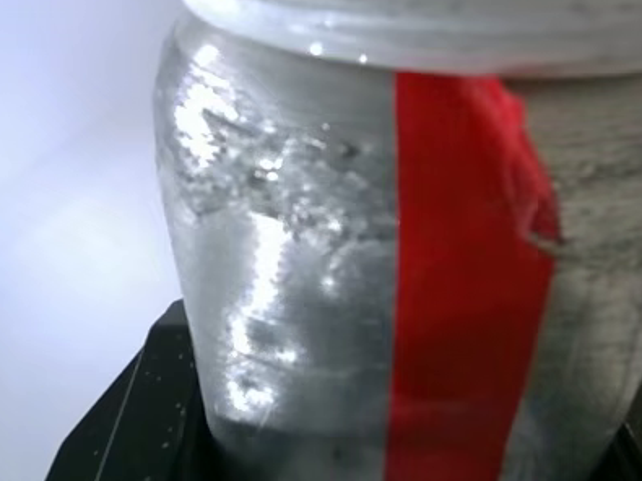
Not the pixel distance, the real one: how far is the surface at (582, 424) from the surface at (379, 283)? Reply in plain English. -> Around 2.4 cm, point to point.
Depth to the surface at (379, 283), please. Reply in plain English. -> About 5.2 cm.
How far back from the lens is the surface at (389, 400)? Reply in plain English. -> Its depth is about 5.4 cm.
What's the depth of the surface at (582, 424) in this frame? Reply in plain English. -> Somewhere near 5.8 cm.
